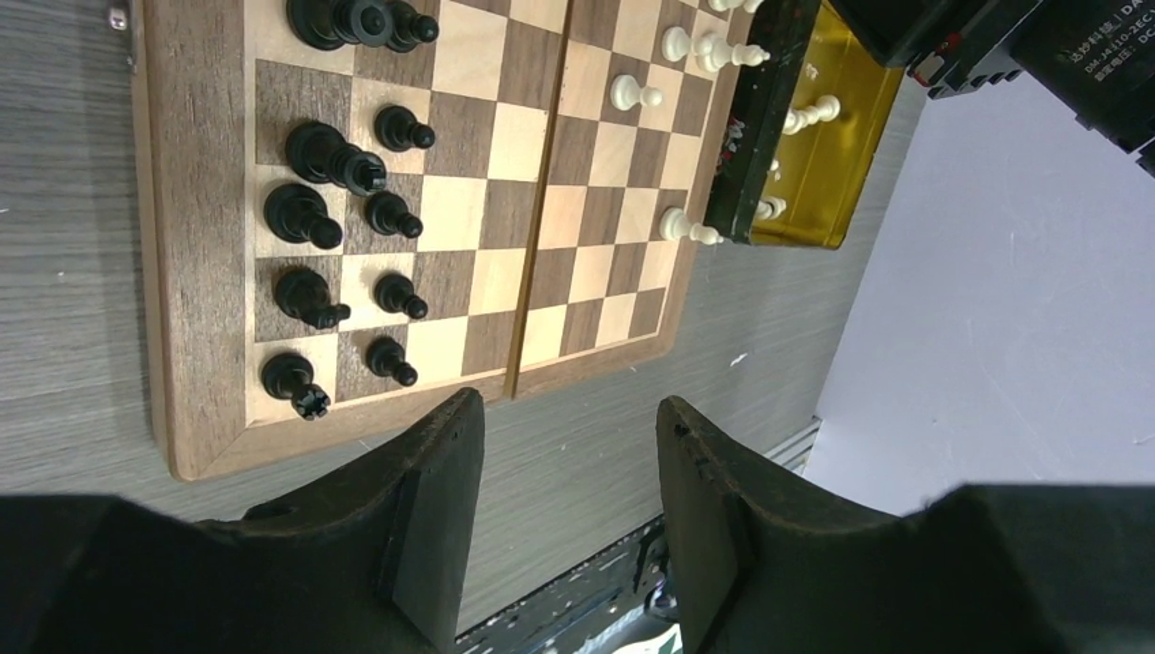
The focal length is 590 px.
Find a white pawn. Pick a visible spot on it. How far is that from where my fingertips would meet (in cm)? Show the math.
Where the fingertips would meet: at (567, 401), depth ~ 14.9 cm
White pawn: at (627, 94), depth ~ 27.7 cm
Forward = object depth - fingertip depth = 27.7 - 14.9 = 12.8 cm
Right of the fingertips ~ 2.6 cm
Down from the fingertips ~ -12.9 cm
Straight-line distance = sqrt(forward**2 + right**2 + down**2) = sqrt(12.8**2 + 2.6**2 + (-12.9)**2) = 18.4 cm
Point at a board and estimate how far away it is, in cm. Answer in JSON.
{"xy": [234, 82], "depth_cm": 17.0}
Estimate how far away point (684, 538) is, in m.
0.10
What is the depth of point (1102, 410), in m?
0.61
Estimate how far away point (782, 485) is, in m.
0.08
